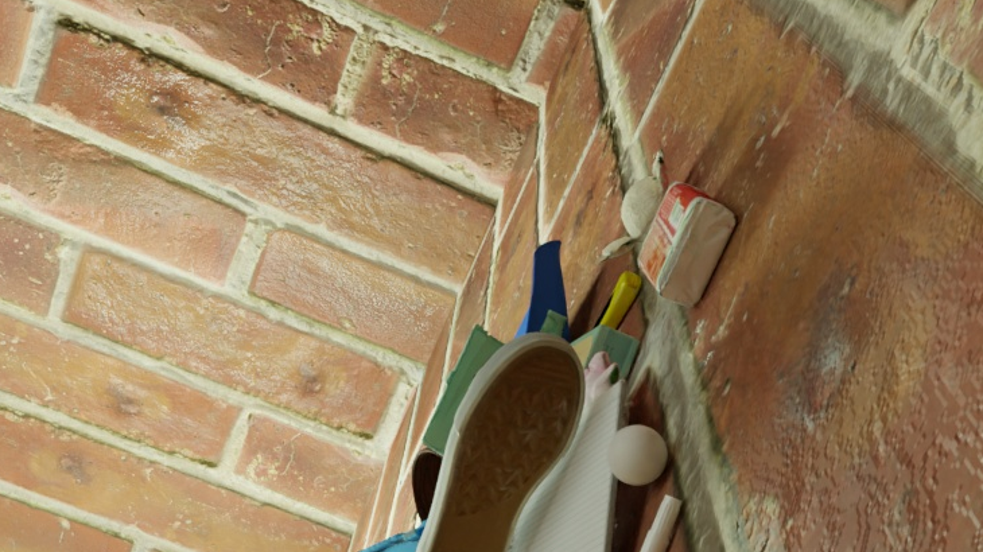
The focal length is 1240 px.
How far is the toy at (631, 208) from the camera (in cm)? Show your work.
Edges: (657, 151), (610, 258)
True size ≈ 10.2 cm
Size in the image = √((657 − 610)² + (258 − 151)²) = 117 px
Depth = focal length × true size / size in the image = 1240 × 10.2 / 117 = 108.1 cm
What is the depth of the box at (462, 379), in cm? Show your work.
Edges: (421, 446), (562, 314)
True size ≈ 17.5 cm
Size in the image = √((562 − 421)² + (446 − 314)²) = 193 px
Depth = focal length × true size / size in the image = 1240 × 17.5 / 193 = 112.4 cm
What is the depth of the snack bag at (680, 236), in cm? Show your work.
Edges: (706, 194), (659, 294)
True size ≈ 8.3 cm
Size in the image = √((706 − 659)² + (294 − 194)²) = 110 px
Depth = focal length × true size / size in the image = 1240 × 8.3 / 110 = 93.6 cm
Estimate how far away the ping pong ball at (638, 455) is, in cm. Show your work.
Edges: (638, 424), (638, 486)
True size ≈ 4.1 cm
Size in the image = 486 − 424 = 62 px
Depth = focal length × true size / size in the image = 1240 × 4.1 / 62 = 82.0 cm
